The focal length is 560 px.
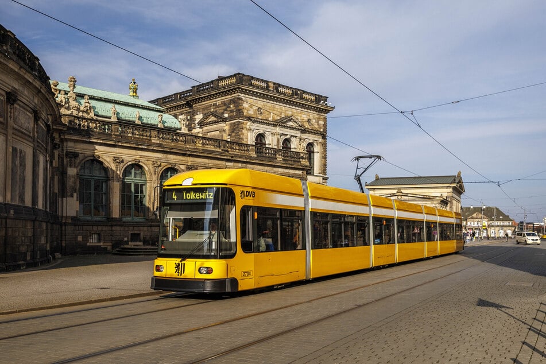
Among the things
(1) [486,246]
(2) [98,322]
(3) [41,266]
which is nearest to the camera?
(2) [98,322]

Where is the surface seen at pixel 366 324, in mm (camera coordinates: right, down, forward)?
(1696, 2586, 10164)

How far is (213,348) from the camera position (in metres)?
8.09

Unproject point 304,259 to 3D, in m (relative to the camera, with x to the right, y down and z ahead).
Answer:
(0.98, 2.40, 17.33)

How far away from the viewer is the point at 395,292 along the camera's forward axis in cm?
1525

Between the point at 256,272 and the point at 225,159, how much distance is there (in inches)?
977

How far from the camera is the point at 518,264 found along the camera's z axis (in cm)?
2866

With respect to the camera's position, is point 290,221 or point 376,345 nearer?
point 376,345

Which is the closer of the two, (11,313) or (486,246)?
(11,313)

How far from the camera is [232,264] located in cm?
1370

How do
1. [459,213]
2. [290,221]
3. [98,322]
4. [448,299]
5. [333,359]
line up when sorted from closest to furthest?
[333,359] → [98,322] → [448,299] → [290,221] → [459,213]

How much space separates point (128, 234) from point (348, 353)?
27054mm

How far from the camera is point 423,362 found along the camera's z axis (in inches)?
289

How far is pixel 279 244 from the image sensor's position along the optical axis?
15859mm

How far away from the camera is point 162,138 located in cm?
3550

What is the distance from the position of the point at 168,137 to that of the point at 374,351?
29473mm

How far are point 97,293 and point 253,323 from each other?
6.43 m

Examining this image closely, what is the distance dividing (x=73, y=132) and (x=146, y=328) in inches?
931

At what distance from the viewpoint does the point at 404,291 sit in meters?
15.4

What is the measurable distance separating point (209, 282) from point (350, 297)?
3585mm

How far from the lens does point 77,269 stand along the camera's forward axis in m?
22.2

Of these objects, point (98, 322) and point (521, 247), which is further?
point (521, 247)

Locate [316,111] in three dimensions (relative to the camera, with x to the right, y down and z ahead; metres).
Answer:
(4.68, -7.65, 60.97)
